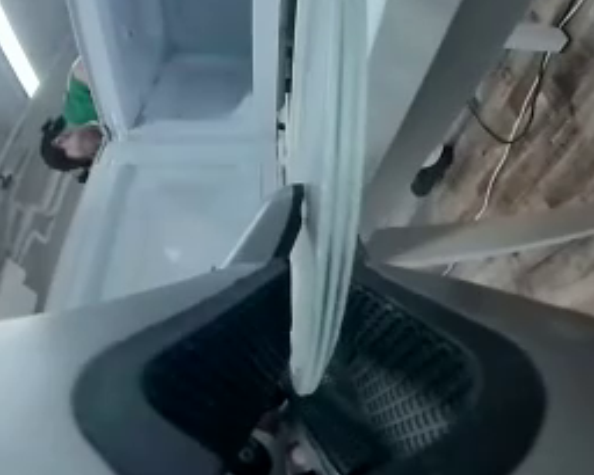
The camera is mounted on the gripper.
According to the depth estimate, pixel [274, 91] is 39.9 centimetres from the camera.
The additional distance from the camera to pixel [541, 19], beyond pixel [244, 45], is 13.9 centimetres.
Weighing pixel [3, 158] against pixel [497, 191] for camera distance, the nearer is pixel [497, 191].
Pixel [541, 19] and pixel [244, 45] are 84.6 centimetres apart.
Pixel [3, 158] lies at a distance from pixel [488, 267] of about 375.7 centimetres.
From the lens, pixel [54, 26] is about 328.3 centimetres away.
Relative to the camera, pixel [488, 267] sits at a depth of 124.9 centimetres.
